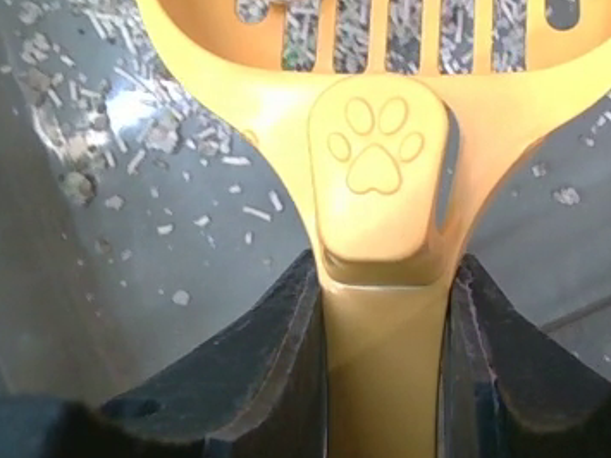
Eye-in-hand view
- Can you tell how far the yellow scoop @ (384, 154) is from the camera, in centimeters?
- ~11.1cm.
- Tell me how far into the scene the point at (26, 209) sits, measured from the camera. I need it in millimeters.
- ~227mm.
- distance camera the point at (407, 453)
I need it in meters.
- ~0.118m.
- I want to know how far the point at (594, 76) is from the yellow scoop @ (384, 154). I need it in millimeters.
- ~40mm.
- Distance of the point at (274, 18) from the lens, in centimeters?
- ~14.9cm.
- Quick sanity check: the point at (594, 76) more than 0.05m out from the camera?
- Yep.
